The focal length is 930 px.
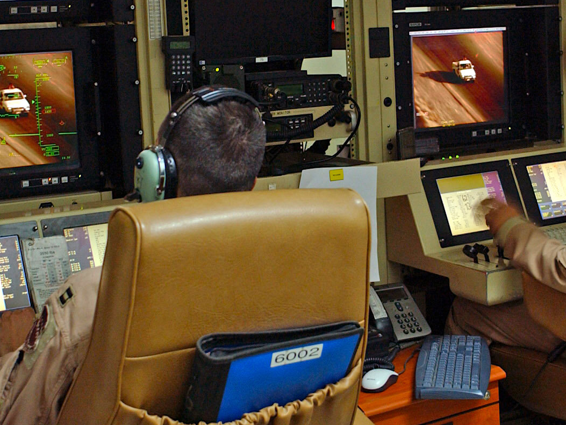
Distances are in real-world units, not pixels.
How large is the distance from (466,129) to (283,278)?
196 centimetres

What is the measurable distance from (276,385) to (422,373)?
1.00 metres

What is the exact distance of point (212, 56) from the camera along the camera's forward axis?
2890 millimetres

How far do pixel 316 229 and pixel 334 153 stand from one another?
1.72 meters

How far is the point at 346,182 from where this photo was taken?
2.78 meters

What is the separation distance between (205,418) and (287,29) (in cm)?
169

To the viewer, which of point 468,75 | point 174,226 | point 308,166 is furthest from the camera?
point 468,75

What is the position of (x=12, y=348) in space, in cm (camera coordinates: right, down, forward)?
(-63, 32, 222)

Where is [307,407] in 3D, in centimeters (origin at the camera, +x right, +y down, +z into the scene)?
(4, 34, 164)

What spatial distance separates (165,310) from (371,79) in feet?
5.95

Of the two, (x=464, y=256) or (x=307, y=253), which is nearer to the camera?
(x=307, y=253)

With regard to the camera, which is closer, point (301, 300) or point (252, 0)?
point (301, 300)

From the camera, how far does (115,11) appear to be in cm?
277

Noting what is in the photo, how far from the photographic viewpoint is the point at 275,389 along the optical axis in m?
1.62

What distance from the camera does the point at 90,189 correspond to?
9.37 ft

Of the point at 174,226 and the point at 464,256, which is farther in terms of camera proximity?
the point at 464,256

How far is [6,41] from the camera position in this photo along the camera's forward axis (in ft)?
8.73

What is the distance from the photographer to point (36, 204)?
2758mm

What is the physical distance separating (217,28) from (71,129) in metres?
0.54

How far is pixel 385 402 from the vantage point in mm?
2448

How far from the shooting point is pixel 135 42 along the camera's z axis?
2.79m

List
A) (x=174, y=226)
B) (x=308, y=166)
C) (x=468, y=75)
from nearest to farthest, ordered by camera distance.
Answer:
(x=174, y=226) → (x=308, y=166) → (x=468, y=75)

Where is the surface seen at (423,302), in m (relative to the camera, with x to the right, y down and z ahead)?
(0.51, 0.32, 3.33)
